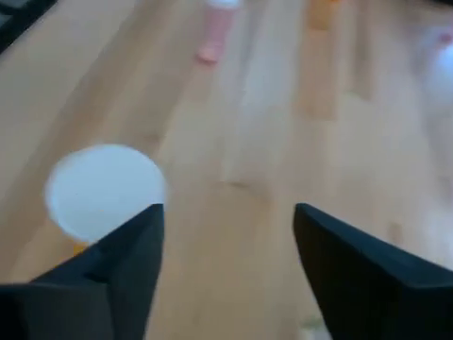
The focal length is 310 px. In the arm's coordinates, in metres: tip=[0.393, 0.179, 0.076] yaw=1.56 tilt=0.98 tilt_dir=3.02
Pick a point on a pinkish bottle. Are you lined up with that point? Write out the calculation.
Pinkish bottle: pixel (216, 36)
Where the gripper would land if it went straight down: (202, 282)
Offset right in the picture ≈ 0.011 m
Offset up in the picture ≈ 0.231 m
Picture right, in the arm's axes = (cos(yaw), sin(yaw)) = (cos(1.56), sin(1.56)) = (0.011, 1.000)
Picture up, in the arm's axes = (-sin(yaw), cos(yaw)) = (-1.000, 0.011)
Move = offset right * picture right + offset up * picture up = 0.011 * (0.011, 1.000) + 0.231 * (-1.000, 0.011) = (-0.231, 0.014) m
Target = tip + move = (0.393, 0.179) + (-0.231, 0.014) = (0.162, 0.193) m
Length of the move = sqrt((-0.231)^2 + 0.014^2) = 0.231 m
Lined up (within 0.02 m)? 0.231 >= 0.02, so no
